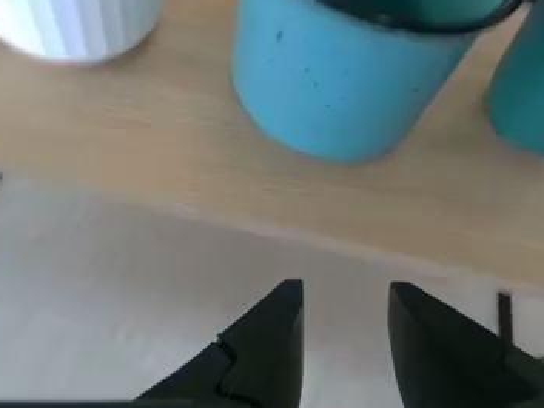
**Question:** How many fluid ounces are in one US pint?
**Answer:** There are 16 US fluid ounces in one US pint.

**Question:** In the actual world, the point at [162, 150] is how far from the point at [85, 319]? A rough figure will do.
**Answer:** 16 cm.

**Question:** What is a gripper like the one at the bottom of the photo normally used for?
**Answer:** It is normally used for grasping and moving objects.

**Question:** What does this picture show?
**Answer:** It shows a gripper's two black fingers pointing toward a light wooden surface that holds a white ribbed container and two blue or teal ones.

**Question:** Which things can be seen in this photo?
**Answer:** A white ribbed container, a blue cup-like container with a dark rim, part of a teal container, a light wooden surface and black gripper fingers.

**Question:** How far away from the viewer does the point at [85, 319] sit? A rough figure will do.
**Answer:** 34 cm.

